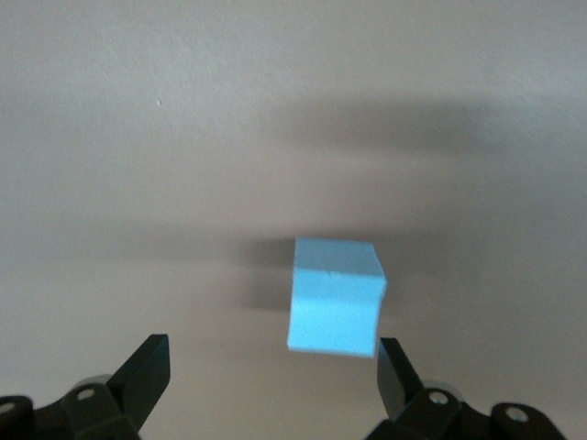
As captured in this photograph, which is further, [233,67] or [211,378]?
[211,378]

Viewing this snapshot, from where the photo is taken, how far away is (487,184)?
25.9 cm

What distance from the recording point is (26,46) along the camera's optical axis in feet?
0.79

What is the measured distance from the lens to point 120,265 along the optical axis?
289 millimetres

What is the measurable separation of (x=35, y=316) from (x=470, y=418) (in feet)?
1.14

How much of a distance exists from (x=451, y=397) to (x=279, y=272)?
19.2 cm

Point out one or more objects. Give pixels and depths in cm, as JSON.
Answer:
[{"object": "blue block", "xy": [334, 295], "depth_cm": 22.0}]

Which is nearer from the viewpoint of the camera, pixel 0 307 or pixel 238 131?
pixel 238 131

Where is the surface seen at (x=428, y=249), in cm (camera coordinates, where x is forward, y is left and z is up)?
(27.6, -10.3, -2.0)

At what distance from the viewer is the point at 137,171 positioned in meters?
0.27

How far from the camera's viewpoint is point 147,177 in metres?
0.27

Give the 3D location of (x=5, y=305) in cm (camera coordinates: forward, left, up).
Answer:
(30.5, 25.2, -7.1)

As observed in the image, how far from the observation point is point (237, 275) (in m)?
0.29

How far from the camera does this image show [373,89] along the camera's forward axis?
0.24 meters

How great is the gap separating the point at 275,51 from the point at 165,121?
0.09 meters

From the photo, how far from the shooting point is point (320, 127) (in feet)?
0.82

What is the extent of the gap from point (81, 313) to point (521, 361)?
0.38 m

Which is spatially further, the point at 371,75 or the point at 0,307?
the point at 0,307
